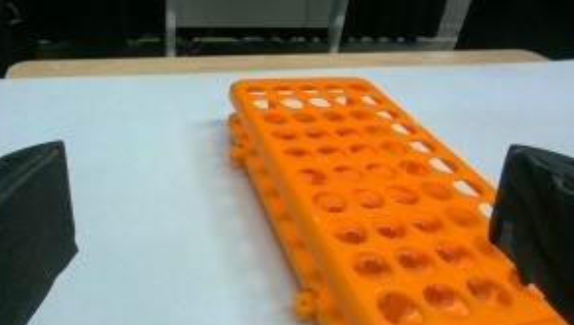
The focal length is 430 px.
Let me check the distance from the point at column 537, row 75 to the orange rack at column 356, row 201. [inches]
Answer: About 19.2 in.
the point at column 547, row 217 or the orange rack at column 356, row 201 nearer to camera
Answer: The point at column 547, row 217.
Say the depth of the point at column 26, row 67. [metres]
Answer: About 0.450 m.
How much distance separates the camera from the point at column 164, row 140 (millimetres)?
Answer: About 339 mm.
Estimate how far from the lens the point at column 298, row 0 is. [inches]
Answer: About 71.5 in.
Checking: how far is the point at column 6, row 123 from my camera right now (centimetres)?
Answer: About 32.2 cm.
